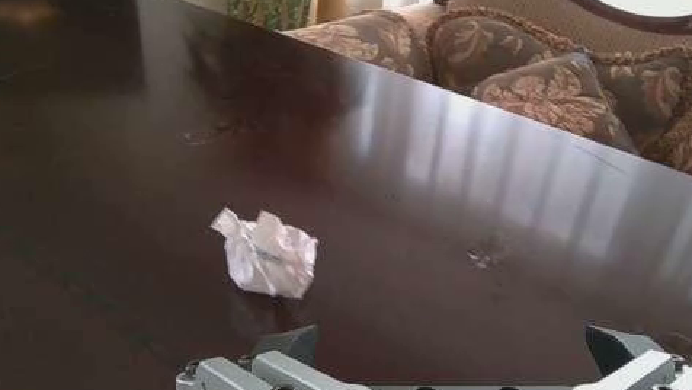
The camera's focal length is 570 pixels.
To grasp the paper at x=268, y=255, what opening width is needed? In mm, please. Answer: 44 mm
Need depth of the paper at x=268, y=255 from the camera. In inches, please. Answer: 10.5 in
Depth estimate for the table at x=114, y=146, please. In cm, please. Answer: 37.3 cm
